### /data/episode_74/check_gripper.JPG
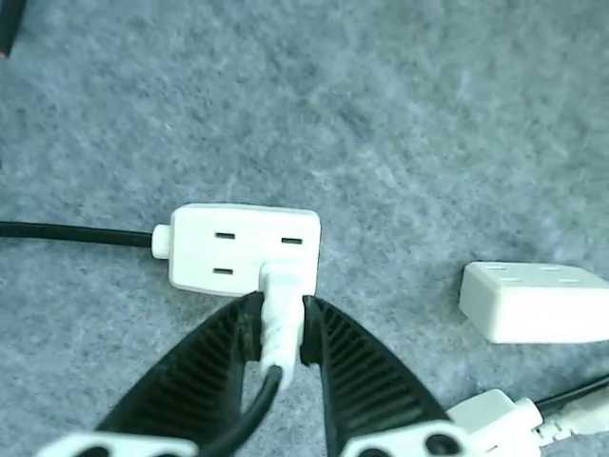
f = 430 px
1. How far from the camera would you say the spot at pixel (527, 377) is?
~18.1 cm.
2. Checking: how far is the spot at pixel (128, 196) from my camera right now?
~15.6 cm.
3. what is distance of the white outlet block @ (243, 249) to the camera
~14.1 cm.
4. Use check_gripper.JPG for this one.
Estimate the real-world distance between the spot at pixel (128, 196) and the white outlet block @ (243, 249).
~5.0 cm.
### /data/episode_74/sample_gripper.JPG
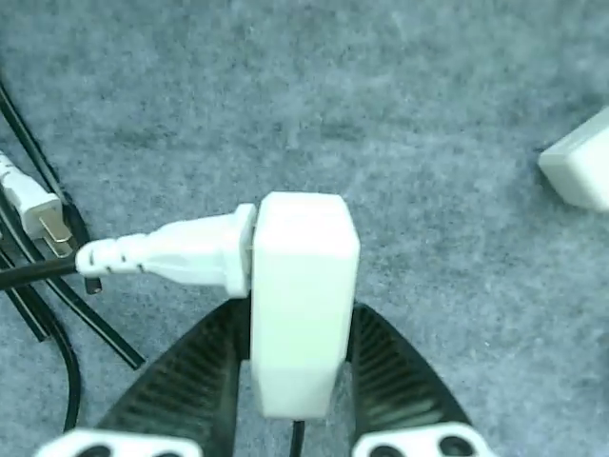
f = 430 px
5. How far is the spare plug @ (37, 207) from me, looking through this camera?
~18.1 cm.
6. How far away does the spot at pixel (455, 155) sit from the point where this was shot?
~16.2 cm.
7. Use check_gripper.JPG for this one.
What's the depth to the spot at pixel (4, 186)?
~15.2 cm.
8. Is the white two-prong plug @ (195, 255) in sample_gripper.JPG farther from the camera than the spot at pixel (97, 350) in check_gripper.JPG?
No.
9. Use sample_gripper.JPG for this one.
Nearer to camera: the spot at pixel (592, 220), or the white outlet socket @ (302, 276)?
The white outlet socket @ (302, 276).
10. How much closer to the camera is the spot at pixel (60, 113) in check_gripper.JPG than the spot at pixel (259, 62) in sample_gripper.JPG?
2.5 cm.
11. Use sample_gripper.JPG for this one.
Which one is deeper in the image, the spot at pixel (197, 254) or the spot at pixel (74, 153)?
The spot at pixel (74, 153).
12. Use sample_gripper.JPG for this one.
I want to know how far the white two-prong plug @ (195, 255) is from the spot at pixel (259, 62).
~9.9 cm.
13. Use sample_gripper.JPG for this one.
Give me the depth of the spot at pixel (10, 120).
~18.9 cm.
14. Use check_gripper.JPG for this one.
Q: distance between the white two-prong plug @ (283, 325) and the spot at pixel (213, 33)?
~10.3 cm.
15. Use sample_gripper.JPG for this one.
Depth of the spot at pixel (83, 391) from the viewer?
~20.4 cm.
